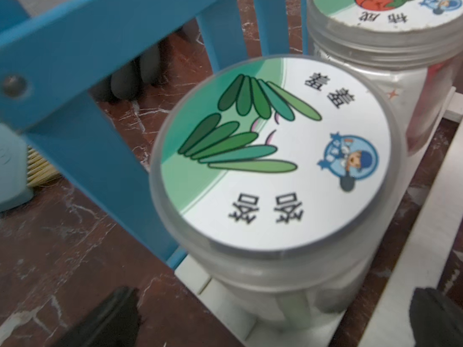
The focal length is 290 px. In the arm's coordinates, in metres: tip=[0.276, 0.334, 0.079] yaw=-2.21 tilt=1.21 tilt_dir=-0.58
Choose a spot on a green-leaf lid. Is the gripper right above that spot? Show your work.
Green-leaf lid: at (273, 152)
Going straight down, the gripper lands at: (275, 298)
Gap right in the image ≈ 0.005 m
Gap up in the image ≈ 0.031 m
Image right, in the arm's axes = (cos(yaw), sin(yaw)) = (cos(-2.21), sin(-2.21)) = (-0.597, -0.803)
Image up, in the arm's axes = (-sin(yaw), cos(yaw)) = (0.803, -0.597)
Move = gap right × image right + gap up × image up = 0.005 × (-0.597, -0.803) + 0.031 × (0.803, -0.597) = (0.022, -0.023) m
Goal = tip + move = (0.276, 0.334) + (0.022, -0.023) = (0.298, 0.311) m
Distance to move = √(0.022² + (-0.023)²) = 0.032 m
Lined up (within 0.02 m)? 0.032 ≥ 0.02, so no
